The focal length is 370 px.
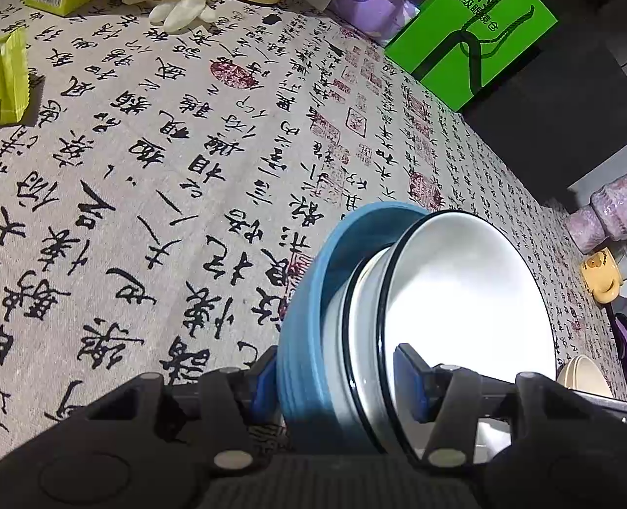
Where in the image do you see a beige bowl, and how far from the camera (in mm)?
(584, 372), 342 mm

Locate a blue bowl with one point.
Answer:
(305, 310)

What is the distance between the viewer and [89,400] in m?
0.117

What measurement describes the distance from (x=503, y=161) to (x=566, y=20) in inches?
12.92

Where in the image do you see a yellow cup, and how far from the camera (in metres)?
(601, 275), 0.622 metres

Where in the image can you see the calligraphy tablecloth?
[147,158]

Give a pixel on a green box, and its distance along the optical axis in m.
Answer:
(474, 20), 0.482 m

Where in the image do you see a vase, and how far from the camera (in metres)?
(613, 211), 0.663 metres

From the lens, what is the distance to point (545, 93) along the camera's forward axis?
1.749ft

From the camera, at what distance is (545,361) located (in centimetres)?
15.4

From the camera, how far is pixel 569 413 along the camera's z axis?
0.068m

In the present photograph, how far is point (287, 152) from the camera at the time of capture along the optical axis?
26.4 centimetres

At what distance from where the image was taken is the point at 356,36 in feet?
1.756

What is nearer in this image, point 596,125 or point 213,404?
point 213,404

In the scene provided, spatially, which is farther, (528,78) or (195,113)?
(528,78)

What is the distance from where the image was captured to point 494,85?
0.574 metres

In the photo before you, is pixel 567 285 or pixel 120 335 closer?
pixel 120 335

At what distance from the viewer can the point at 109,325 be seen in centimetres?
13.8

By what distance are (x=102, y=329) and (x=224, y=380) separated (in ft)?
0.243

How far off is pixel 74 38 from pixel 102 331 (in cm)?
22.6

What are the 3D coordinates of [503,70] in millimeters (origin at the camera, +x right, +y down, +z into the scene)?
(351, -353, 559)

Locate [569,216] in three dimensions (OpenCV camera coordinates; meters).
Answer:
(0.668, -0.106, 0.785)

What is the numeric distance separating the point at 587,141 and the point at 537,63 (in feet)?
0.623
